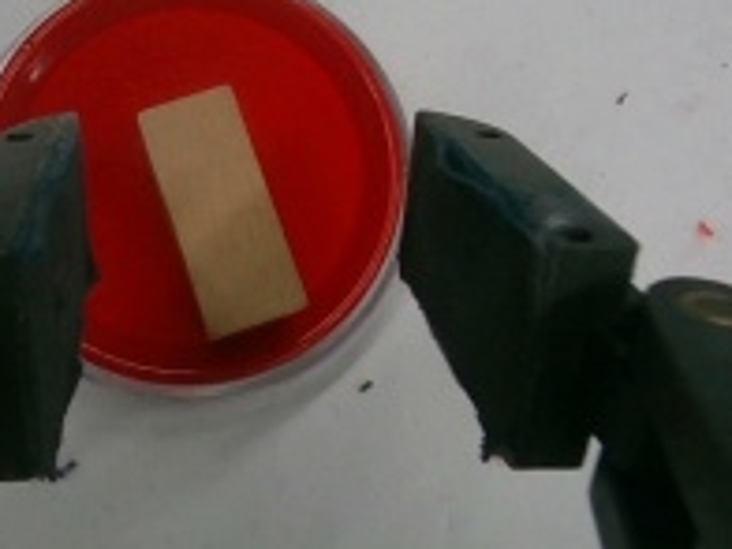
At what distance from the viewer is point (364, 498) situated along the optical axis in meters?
0.151

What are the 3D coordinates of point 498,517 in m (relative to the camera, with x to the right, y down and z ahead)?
(0.023, 0.044, 0.156)

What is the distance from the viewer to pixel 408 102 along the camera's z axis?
163 millimetres

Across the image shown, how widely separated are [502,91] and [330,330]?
63 millimetres

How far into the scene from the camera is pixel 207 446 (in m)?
0.146

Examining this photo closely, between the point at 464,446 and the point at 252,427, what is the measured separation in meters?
0.039

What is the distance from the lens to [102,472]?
0.463 ft

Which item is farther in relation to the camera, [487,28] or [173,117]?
[487,28]

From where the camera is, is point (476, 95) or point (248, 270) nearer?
point (248, 270)

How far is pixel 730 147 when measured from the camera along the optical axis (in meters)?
0.177

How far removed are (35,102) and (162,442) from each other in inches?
2.59

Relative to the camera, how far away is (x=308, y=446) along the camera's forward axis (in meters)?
0.150

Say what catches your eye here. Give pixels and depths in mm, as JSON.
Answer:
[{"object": "small tan block", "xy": [225, 211], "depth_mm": 114}]

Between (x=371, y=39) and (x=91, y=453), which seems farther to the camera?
(x=371, y=39)

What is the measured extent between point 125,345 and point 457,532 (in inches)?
2.72

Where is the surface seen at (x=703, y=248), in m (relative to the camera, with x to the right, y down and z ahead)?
(0.064, -0.005, 0.172)

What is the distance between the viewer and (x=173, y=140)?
0.114m

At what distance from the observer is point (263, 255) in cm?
11.5
